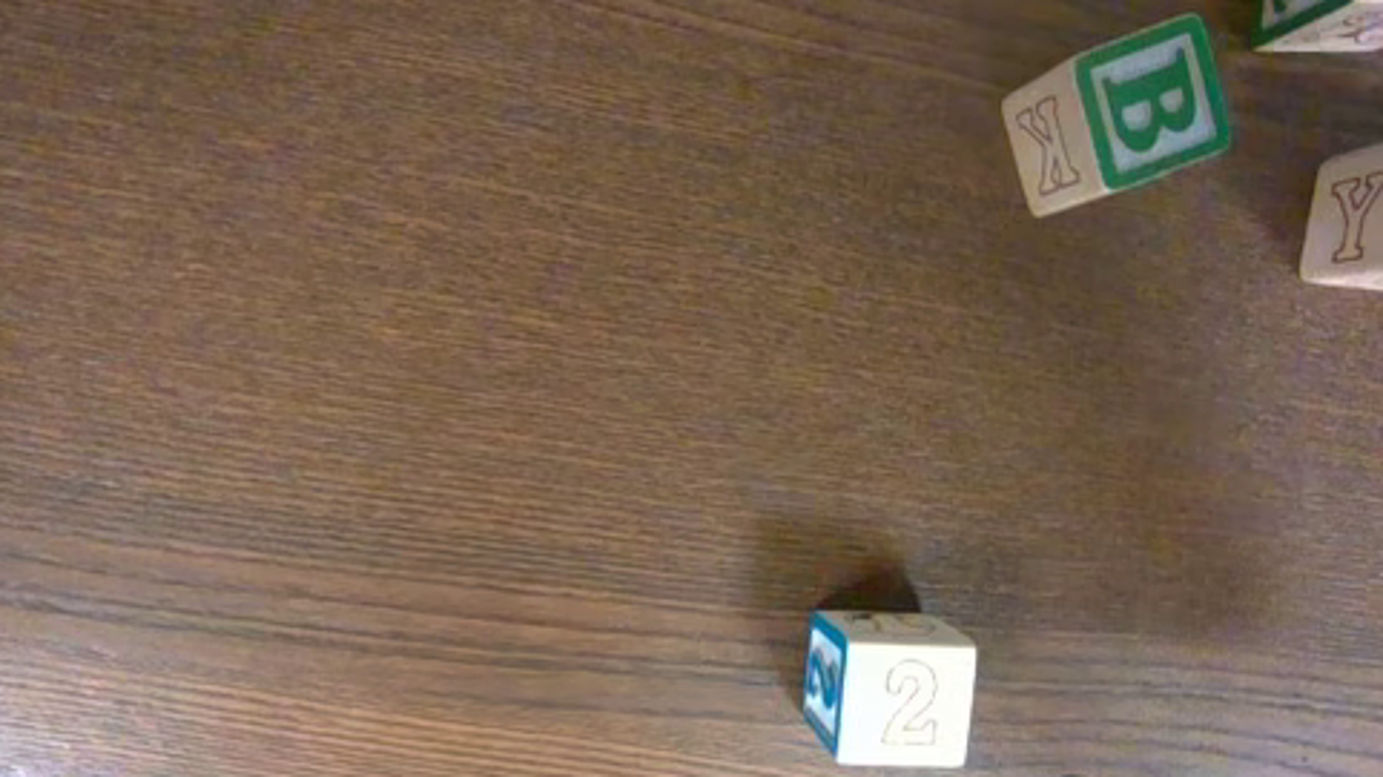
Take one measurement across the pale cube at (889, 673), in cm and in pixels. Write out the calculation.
True size ≈ 3.7 cm
Endpoints: (885, 768), (892, 613)
Apparent size = √((892 - 885)² + (768 - 613)²) = 155 px
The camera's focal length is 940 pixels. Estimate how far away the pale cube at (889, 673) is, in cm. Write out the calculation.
Depth = focal length · true size / apparent size = 940 · 3.7 / 155 = 22.4 cm
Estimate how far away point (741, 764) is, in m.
0.244
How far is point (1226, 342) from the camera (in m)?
0.236
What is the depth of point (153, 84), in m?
0.217
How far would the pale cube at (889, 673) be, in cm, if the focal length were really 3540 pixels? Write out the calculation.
Depth = focal length · true size / apparent size = 3540 · 3.7 / 155 = 84.5 cm
